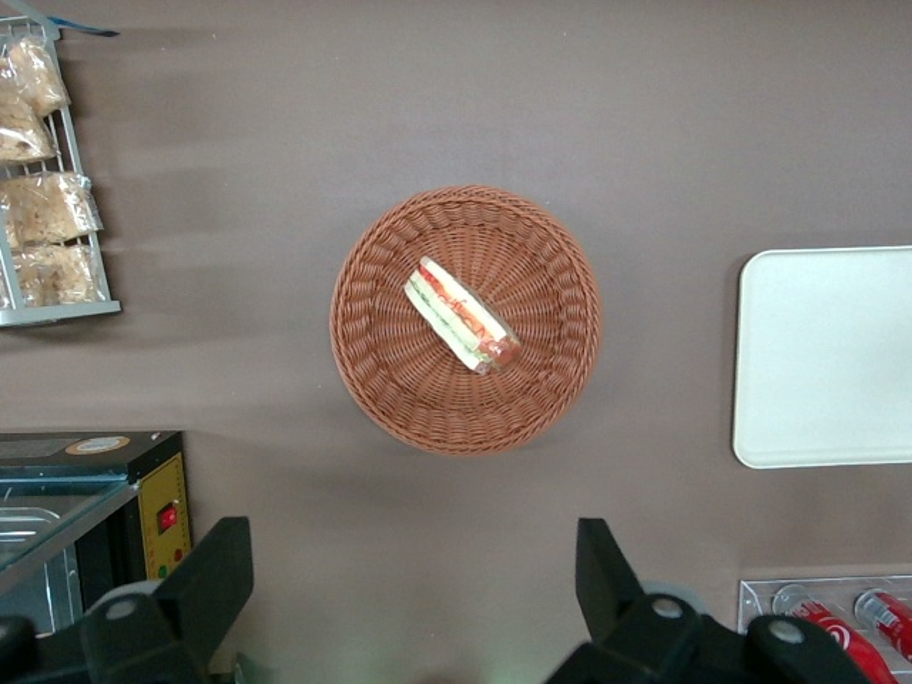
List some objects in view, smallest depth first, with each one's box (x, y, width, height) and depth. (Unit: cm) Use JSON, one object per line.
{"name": "black toaster oven", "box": [0, 432, 191, 201], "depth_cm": 48.6}
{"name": "bagged bread", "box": [9, 36, 61, 82], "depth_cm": 53.3}
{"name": "wrapped sandwich", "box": [405, 256, 115, 119], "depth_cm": 54.5}
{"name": "bagged bread", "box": [0, 172, 101, 76], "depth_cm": 55.1}
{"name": "bagged bread", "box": [13, 245, 91, 61], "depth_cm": 55.6}
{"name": "gray wire rack", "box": [0, 0, 121, 326], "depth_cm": 56.5}
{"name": "brown wicker basket", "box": [331, 187, 269, 268], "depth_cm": 60.3}
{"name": "white tray", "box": [732, 247, 180, 222], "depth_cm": 64.3}
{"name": "red soda can", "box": [772, 584, 126, 100], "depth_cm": 67.9}

